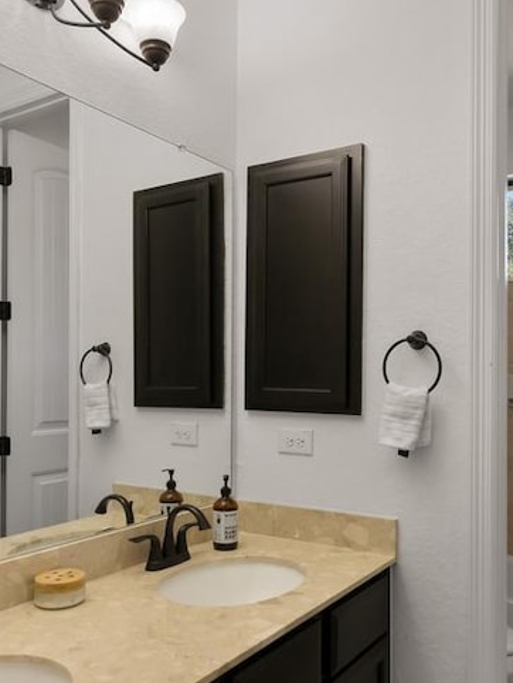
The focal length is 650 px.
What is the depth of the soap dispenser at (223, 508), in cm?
190.1
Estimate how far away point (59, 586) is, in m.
1.410
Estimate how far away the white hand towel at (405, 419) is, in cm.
173.1
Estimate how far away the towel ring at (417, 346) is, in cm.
177.0
